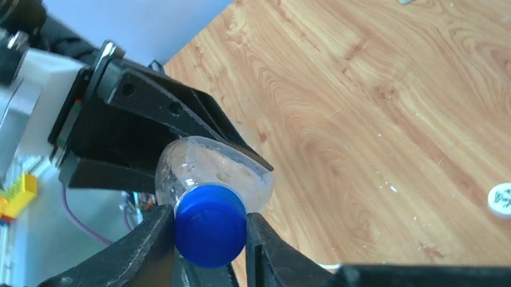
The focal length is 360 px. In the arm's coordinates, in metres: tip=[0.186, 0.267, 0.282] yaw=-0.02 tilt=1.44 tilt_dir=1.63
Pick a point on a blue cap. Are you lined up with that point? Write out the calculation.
Blue cap: at (211, 214)
Going straight down, the gripper lands at: (210, 215)
Gap right in the image ≈ 0.009 m
Gap up in the image ≈ -0.007 m
Image right, in the arm's axes = (cos(yaw), sin(yaw)) = (cos(-0.02), sin(-0.02)) = (1.000, -0.020)
Image up, in the arm's axes = (-sin(yaw), cos(yaw)) = (0.020, 1.000)
Move = gap right × image right + gap up × image up = 0.009 × (1.000, -0.020) + (-0.007) × (0.020, 1.000) = (0.009, -0.007) m
Target = tip + move = (0.186, 0.267) + (0.009, -0.007) = (0.195, 0.260) m
Length of the move = √(0.009² + (-0.007)²) = 0.011 m
Lined up (within 0.02 m)? 0.011 < 0.02, so yes
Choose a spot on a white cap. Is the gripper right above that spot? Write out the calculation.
White cap: at (508, 195)
Going straight down, the gripper lands at: (210, 215)
Gap right in the image ≈ 0.134 m
Gap up in the image ≈ 0.078 m
Image right, in the arm's axes = (cos(yaw), sin(yaw)) = (cos(-0.02), sin(-0.02)) = (1.000, -0.020)
Image up, in the arm's axes = (-sin(yaw), cos(yaw)) = (0.020, 1.000)
Move = gap right × image right + gap up × image up = 0.134 × (1.000, -0.020) + 0.078 × (0.020, 1.000) = (0.136, 0.075) m
Target = tip + move = (0.186, 0.267) + (0.136, 0.075) = (0.322, 0.342) m
Length of the move = √(0.136² + 0.075²) = 0.155 m
Lined up (within 0.02 m)? 0.155 ≥ 0.02, so no
